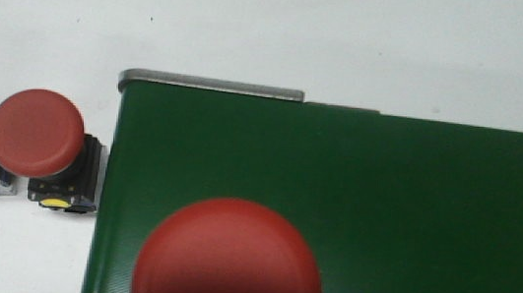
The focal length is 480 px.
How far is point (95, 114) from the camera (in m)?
0.279
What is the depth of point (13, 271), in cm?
25.5
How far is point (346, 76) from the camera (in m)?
0.287
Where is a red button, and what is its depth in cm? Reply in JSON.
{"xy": [36, 126], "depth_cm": 19.5}
